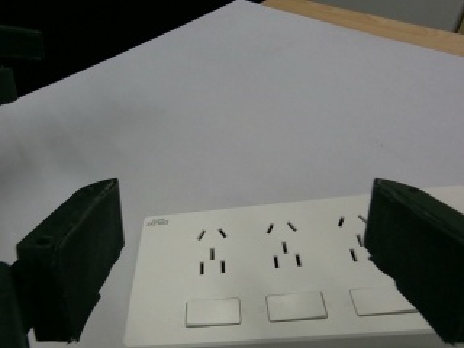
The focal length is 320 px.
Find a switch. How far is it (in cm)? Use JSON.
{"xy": [292, 308], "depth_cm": 16.3}
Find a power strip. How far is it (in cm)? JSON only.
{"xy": [257, 274], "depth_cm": 17.9}
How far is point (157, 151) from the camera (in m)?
0.305
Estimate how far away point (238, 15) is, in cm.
51.3
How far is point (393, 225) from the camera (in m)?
0.085
